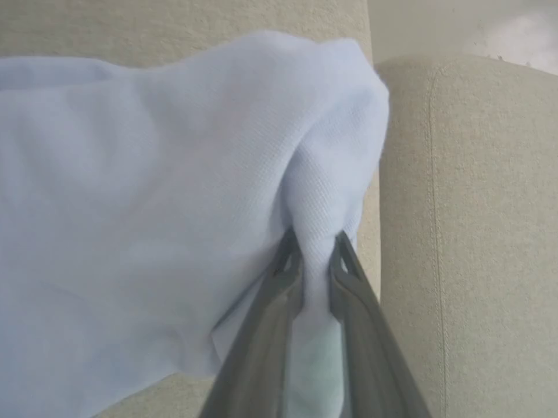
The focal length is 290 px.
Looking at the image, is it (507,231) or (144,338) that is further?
(507,231)

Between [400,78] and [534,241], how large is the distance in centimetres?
26.9

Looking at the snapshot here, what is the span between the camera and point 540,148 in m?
0.339

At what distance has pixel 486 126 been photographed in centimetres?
31.3

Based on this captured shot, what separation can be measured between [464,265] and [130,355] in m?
0.321

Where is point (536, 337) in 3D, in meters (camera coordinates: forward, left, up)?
(0.331, -0.330, -0.166)

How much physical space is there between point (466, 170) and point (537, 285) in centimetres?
18.9

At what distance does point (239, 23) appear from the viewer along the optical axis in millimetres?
197

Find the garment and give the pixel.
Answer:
(107, 192)

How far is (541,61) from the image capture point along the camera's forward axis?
92.4 centimetres

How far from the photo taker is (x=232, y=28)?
19.5cm

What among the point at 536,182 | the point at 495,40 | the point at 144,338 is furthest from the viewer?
the point at 495,40

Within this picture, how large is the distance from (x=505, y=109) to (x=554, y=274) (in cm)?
23.1

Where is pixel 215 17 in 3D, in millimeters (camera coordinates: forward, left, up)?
(190, 42, 126)

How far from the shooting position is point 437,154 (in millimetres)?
299

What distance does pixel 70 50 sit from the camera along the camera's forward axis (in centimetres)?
15.9

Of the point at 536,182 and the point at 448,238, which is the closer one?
the point at 448,238

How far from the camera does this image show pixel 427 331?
30.1cm
